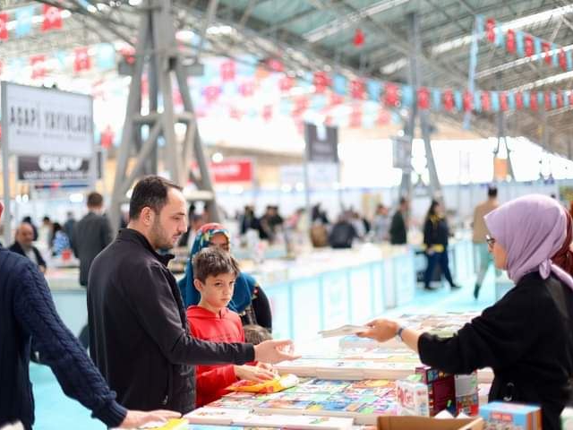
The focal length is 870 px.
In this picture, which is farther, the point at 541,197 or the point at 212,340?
the point at 212,340

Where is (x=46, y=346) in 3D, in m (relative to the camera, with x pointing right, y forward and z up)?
(-0.67, 2.42, -0.37)

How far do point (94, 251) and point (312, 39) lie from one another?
33.0 feet

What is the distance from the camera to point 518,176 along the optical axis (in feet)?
22.3

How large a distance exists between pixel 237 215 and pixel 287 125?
48.7 ft

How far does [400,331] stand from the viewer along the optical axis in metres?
2.44

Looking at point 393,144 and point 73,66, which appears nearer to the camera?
point 73,66

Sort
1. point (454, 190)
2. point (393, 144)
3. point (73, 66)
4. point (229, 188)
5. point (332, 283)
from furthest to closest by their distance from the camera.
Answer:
point (229, 188) > point (454, 190) > point (393, 144) > point (73, 66) > point (332, 283)

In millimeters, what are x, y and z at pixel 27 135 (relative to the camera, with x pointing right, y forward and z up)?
(-2056, 6856, 628)

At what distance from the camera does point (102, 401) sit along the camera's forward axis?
2.39 m

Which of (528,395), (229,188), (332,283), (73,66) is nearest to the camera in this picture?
(528,395)

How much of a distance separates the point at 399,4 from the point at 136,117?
10.6 ft

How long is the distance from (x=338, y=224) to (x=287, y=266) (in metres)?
6.81

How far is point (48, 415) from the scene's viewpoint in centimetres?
626

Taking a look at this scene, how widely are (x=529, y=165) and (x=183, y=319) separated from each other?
13.4 feet

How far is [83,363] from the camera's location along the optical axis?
2.42 meters

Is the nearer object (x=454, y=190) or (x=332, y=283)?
(x=332, y=283)

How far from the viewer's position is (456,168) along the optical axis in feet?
50.7

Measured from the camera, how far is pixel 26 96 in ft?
22.6

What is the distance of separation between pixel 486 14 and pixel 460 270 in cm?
991

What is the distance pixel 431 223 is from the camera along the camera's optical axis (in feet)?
43.3

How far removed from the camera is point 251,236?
978 cm

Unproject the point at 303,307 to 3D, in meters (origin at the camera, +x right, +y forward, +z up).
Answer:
(0.17, 8.84, -0.95)
